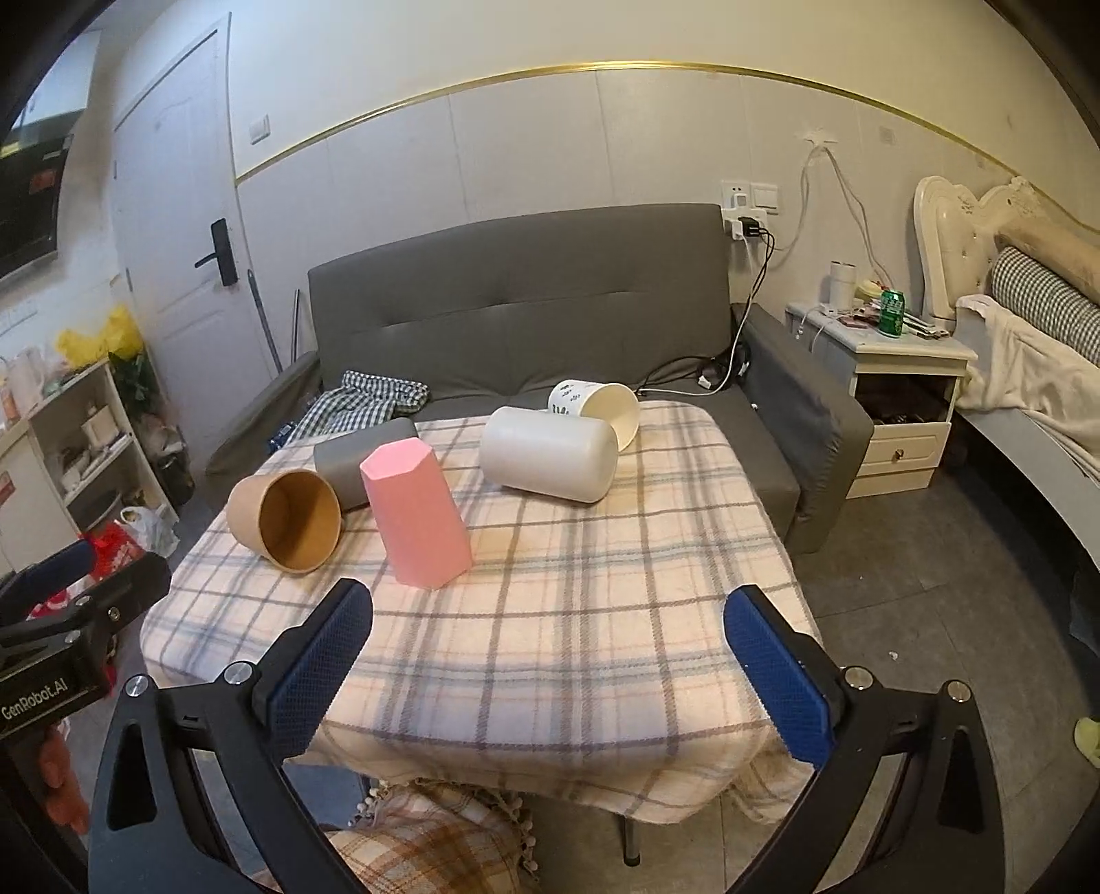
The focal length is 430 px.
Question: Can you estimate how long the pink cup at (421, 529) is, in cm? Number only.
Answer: 11.0

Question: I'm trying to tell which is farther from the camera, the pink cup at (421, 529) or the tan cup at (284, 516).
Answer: tan cup

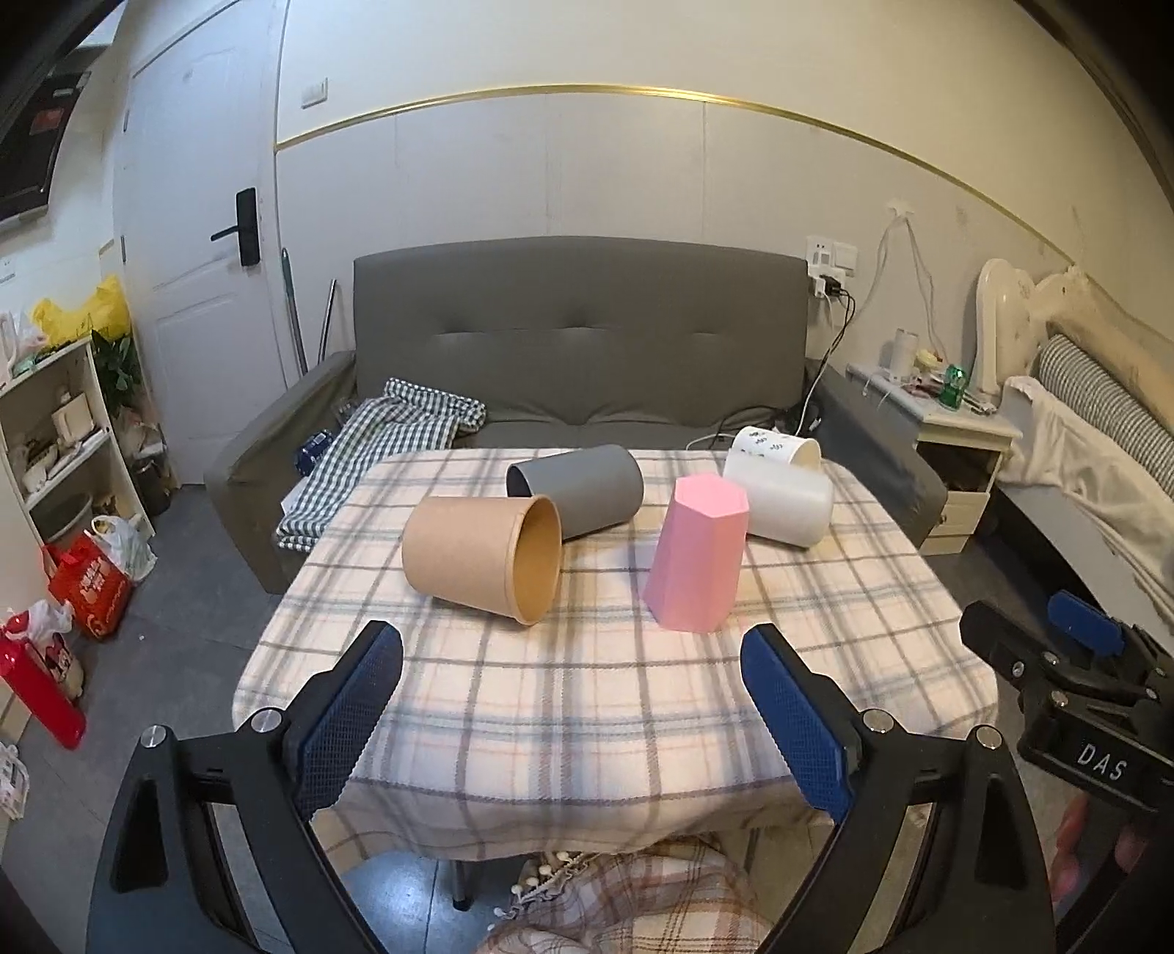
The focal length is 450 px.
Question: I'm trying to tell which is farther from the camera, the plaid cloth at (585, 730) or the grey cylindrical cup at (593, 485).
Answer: grey cylindrical cup

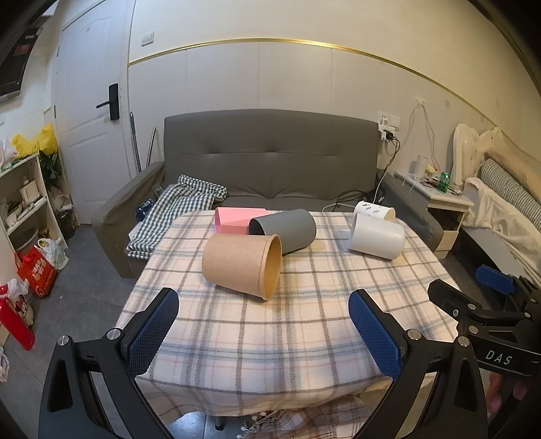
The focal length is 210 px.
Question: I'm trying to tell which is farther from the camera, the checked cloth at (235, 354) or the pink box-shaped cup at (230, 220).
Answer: pink box-shaped cup

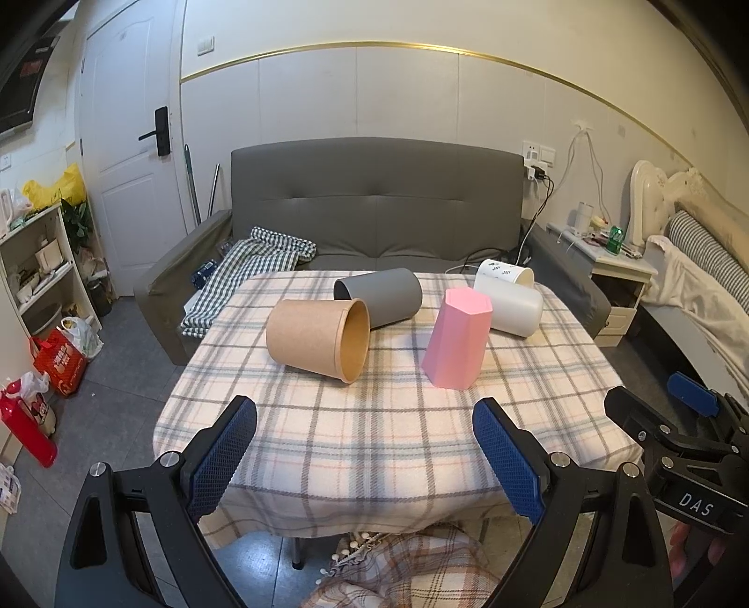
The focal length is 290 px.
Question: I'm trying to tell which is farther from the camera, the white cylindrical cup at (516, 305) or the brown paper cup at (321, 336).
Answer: white cylindrical cup

